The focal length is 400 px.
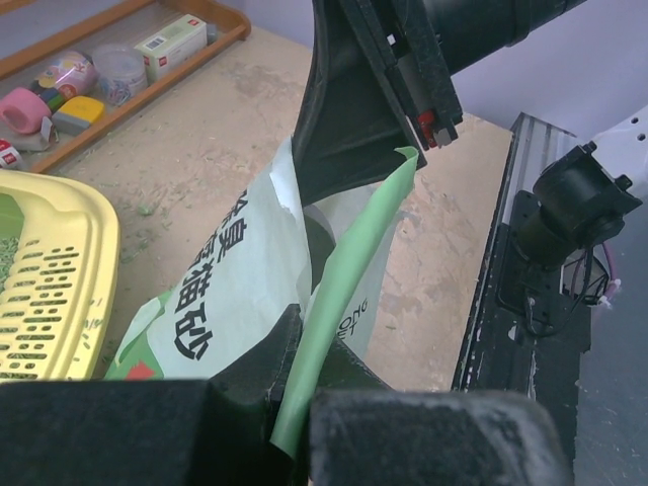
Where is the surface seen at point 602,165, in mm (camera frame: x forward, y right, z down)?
(371, 261, -77)

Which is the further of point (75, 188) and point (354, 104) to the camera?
point (75, 188)

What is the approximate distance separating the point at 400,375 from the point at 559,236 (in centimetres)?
23.5

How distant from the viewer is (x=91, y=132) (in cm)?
46.2

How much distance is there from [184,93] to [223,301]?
48.0 cm

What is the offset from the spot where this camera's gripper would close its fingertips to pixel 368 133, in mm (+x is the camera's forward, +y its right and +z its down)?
(42, 27, -80)

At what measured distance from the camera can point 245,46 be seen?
2.162ft

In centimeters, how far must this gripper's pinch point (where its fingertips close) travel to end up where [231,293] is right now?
5.1

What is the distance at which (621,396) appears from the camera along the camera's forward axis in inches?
15.99

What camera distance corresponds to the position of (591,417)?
387mm

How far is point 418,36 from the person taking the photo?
151 millimetres

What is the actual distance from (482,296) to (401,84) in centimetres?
34.5

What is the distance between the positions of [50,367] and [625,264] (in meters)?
0.63

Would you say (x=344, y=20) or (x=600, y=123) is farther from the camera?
(x=600, y=123)

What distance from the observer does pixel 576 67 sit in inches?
23.23

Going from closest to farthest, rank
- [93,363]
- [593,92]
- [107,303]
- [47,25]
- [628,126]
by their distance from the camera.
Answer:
[93,363]
[107,303]
[628,126]
[47,25]
[593,92]

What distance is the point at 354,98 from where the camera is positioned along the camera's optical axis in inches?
7.02

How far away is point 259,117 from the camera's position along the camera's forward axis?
56.4 centimetres

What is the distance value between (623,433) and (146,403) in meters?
0.50

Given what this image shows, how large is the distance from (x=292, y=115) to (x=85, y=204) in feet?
1.10

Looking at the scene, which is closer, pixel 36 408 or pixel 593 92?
pixel 36 408

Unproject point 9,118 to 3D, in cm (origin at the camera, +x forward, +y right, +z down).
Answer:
(44.5, -36.5, -14.5)

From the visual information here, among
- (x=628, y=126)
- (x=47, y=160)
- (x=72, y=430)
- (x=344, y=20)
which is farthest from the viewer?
(x=47, y=160)

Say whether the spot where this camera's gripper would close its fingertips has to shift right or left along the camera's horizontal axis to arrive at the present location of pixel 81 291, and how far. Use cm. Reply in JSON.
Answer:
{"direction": "left", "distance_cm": 17.4}

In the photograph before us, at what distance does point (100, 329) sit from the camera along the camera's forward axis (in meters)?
0.28

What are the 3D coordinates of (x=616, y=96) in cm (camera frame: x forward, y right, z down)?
(59.5, 43.9, -22.9)

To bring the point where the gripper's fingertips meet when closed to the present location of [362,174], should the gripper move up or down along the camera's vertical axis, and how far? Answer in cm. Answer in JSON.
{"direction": "up", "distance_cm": 6.3}
